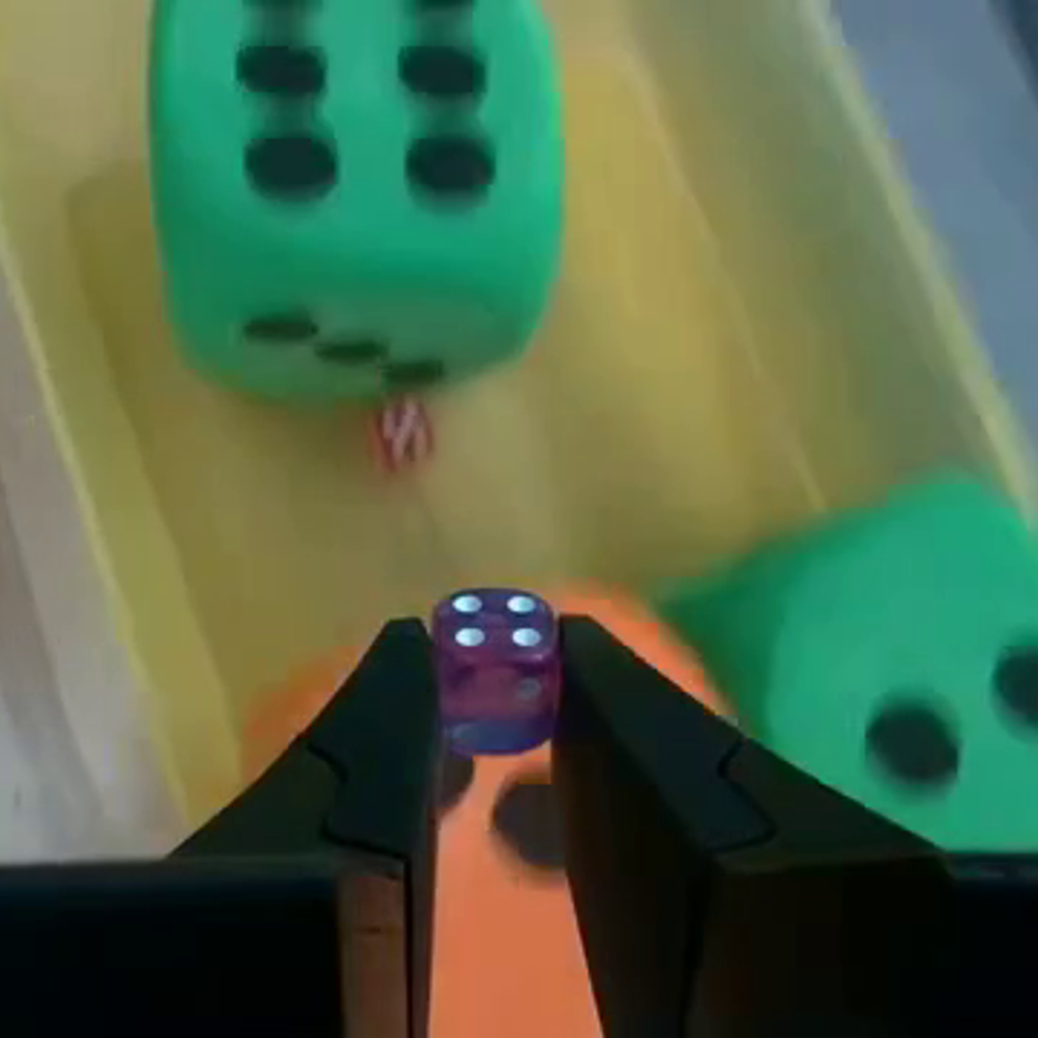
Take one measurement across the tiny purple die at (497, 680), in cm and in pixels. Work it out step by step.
Real size ≈ 1.8 cm
Endpoints: (492, 588), (502, 755)
Apparent size = √((502 - 492)² + (755 - 588)²) = 167 px
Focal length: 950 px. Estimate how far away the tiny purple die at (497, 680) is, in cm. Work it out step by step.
Distance from the camera = focal length × real size / apparent size = 950 × 1.8 / 167 = 10.2 cm
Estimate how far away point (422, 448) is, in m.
0.24
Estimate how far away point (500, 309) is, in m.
0.19
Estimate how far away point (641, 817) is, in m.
0.07
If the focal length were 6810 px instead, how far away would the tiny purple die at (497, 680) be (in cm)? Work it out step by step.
Distance from the camera = focal length × real size / apparent size = 6810 × 1.8 / 167 = 73.4 cm
